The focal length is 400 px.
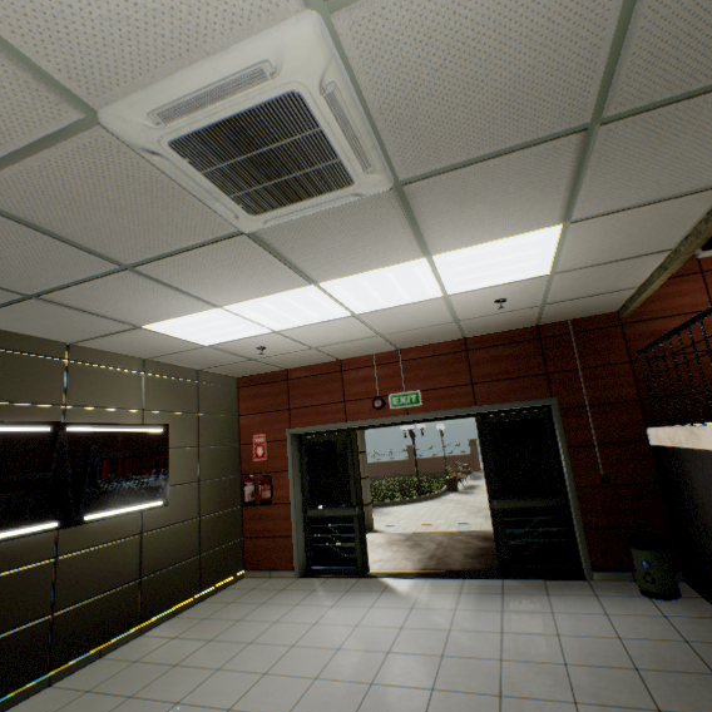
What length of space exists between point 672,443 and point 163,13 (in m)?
5.36

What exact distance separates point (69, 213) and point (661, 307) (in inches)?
246

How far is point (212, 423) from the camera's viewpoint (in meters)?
6.41

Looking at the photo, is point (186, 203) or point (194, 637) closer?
point (186, 203)

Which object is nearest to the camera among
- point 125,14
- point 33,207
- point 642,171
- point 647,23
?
point 125,14

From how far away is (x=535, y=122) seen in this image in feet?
6.21

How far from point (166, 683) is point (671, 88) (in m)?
5.44

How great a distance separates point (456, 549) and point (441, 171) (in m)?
6.39

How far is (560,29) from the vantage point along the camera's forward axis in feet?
4.80

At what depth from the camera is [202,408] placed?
626 centimetres

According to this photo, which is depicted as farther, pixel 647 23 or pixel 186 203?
pixel 186 203

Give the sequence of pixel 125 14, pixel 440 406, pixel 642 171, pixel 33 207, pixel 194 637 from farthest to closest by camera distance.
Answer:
pixel 440 406
pixel 194 637
pixel 642 171
pixel 33 207
pixel 125 14

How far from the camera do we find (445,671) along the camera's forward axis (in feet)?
10.8

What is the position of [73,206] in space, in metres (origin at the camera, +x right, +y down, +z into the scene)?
(-1.52, -0.81, 2.19)

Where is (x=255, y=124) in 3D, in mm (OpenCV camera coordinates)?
(-420, -967, 1692)

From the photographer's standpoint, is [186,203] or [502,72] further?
[186,203]

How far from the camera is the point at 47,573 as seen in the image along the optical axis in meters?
3.89

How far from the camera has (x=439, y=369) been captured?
5998 millimetres

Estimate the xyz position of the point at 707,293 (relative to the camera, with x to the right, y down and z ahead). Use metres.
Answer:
(4.42, -0.78, 4.98)

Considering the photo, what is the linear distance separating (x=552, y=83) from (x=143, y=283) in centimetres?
297

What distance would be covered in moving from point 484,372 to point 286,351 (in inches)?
113

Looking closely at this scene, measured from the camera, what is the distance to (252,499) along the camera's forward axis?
21.4ft

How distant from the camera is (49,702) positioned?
3.47 metres
